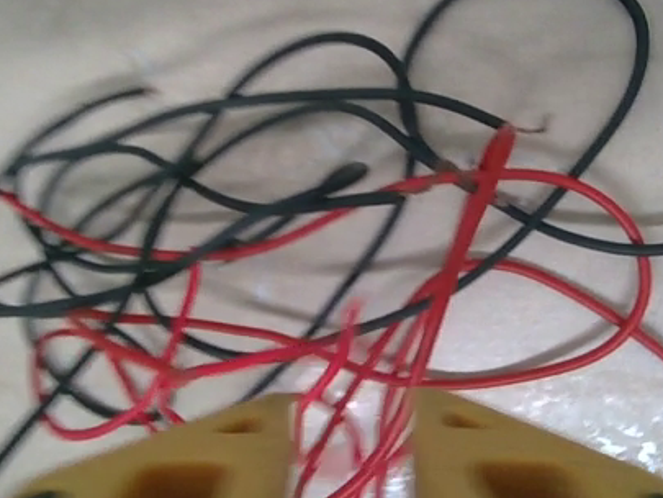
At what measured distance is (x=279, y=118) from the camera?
20.2cm

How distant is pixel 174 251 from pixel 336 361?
7.0cm

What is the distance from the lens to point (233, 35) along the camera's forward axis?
7.96 inches

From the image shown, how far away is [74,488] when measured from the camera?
6.8 centimetres

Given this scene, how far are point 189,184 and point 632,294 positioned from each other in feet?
0.463

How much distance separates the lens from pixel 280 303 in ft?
0.719

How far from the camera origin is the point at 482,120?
165 millimetres

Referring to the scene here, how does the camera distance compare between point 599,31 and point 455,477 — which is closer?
point 455,477

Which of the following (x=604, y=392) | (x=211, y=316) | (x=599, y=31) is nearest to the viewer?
(x=599, y=31)

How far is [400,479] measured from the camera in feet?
0.724

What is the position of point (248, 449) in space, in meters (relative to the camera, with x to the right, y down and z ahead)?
(-0.009, 0.023, 0.076)

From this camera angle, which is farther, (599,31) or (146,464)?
(599,31)

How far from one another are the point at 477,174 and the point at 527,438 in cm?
10.9

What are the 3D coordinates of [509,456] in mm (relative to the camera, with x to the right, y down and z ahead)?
(20, 23, 74)

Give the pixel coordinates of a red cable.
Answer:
(472, 208)

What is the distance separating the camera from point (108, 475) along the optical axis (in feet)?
0.232

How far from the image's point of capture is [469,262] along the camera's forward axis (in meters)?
0.191

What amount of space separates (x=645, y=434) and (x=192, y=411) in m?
0.151
